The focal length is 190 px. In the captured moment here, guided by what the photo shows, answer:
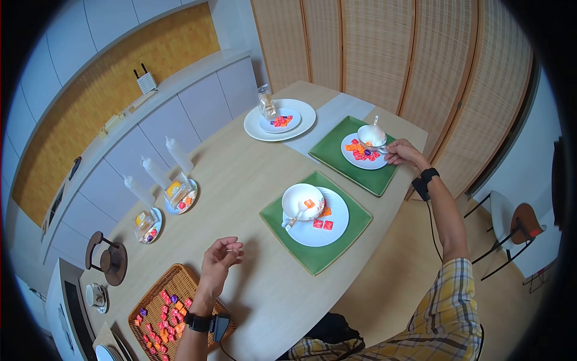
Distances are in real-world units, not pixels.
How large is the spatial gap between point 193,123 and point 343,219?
173.9cm

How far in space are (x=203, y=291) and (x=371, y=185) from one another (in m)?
0.520

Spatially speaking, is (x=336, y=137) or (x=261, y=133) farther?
(x=261, y=133)

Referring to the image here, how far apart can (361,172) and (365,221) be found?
0.575 ft

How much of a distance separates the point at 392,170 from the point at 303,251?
40.6cm

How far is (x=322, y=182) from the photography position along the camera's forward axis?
54.4 centimetres

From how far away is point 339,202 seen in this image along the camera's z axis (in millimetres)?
495

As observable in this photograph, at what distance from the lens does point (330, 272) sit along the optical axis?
40.2cm

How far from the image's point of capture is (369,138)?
57.7cm

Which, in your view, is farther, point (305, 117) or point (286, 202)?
point (305, 117)

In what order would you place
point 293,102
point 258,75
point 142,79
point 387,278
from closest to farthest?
point 293,102 → point 387,278 → point 142,79 → point 258,75

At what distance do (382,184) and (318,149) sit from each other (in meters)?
0.240

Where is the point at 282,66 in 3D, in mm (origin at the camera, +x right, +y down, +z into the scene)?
(-17, -1225, 1656)

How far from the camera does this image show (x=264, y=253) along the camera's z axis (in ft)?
1.475

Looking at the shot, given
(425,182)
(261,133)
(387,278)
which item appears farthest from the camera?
(387,278)

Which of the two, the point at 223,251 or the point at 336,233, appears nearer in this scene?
the point at 223,251

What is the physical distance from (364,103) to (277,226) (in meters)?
0.711

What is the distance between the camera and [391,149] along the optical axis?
1.612 ft

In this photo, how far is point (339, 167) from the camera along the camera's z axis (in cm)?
57.1

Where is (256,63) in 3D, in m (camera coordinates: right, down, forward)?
(-0.336, -1.464, 1.896)

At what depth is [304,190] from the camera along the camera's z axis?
1.601 feet

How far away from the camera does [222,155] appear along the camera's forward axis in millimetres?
694

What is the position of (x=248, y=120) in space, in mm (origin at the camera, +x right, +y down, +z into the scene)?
(-157, -279, 767)
